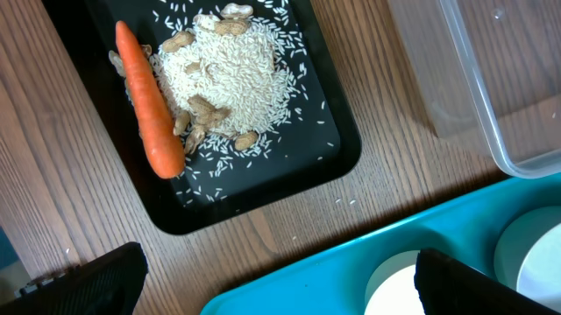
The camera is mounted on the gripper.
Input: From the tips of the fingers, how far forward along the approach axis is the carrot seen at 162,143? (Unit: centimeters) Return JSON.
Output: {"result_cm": 14.9}
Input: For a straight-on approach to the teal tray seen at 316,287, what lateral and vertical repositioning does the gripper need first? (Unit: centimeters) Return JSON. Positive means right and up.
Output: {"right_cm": 3.6, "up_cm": -17.0}
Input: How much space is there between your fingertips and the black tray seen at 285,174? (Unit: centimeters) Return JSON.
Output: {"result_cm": 17.3}
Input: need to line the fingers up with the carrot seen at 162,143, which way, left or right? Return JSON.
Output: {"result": "left"}
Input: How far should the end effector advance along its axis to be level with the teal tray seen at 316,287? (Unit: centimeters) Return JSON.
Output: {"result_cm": 12.8}
